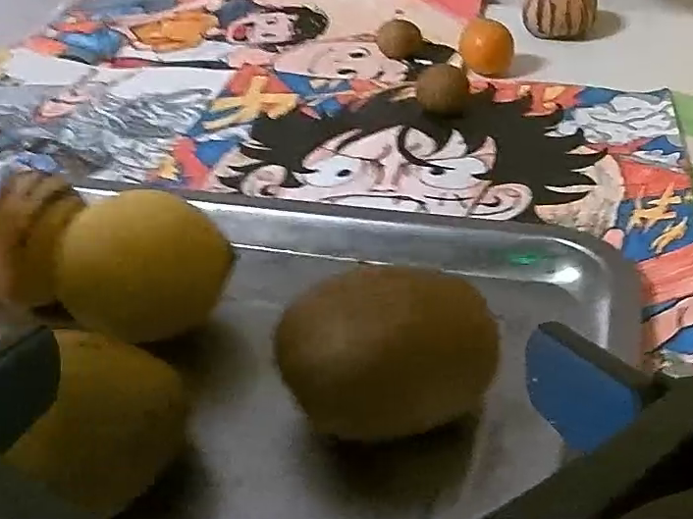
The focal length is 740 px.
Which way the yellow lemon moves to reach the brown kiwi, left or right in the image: right.
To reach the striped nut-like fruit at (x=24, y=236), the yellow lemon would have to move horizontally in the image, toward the left.
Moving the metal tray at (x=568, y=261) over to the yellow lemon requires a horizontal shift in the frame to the left.
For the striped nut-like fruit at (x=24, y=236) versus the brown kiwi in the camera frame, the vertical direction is up.
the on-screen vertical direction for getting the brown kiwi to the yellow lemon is up
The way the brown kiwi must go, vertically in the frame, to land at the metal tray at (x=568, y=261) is up.
